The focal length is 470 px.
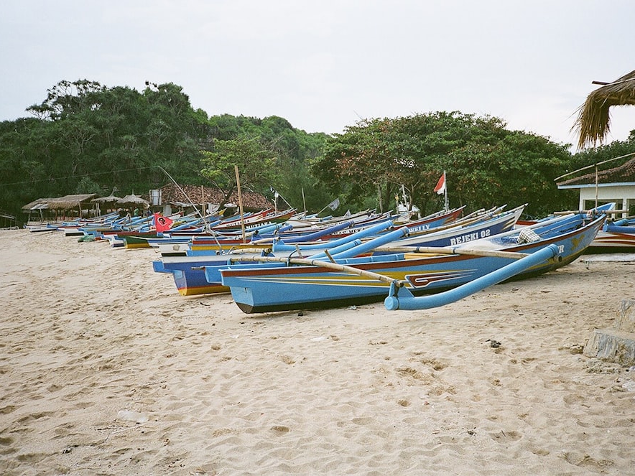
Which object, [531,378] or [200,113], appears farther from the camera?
[200,113]

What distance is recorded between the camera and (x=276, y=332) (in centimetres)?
561

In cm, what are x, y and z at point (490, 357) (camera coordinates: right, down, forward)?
(151, 105, 406)

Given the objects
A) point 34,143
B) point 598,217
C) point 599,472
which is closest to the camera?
point 599,472

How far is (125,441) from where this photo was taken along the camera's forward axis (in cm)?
306

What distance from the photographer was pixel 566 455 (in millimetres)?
2533

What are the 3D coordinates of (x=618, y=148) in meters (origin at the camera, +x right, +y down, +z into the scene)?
(15.37, -4.55, 23.57)

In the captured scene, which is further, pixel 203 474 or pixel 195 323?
pixel 195 323

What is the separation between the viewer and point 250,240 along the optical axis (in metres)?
13.8

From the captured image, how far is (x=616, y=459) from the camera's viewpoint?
2.45 metres

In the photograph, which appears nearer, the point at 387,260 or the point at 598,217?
the point at 387,260

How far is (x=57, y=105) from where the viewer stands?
176 feet

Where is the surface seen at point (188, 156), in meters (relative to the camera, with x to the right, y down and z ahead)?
(-13.26, -8.37, 49.04)

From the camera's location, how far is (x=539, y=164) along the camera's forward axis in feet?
63.2

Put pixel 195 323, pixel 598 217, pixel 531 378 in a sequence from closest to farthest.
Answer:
pixel 531 378, pixel 195 323, pixel 598 217

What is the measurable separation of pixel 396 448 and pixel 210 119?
5764 cm

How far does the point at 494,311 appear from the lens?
5807 mm

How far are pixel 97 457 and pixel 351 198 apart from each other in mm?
24717

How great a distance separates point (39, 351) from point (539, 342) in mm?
5333

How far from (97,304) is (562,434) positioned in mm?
7521

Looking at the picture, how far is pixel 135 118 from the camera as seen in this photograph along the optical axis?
165ft

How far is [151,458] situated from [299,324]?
3.23 m

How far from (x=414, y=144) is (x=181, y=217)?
17216 millimetres
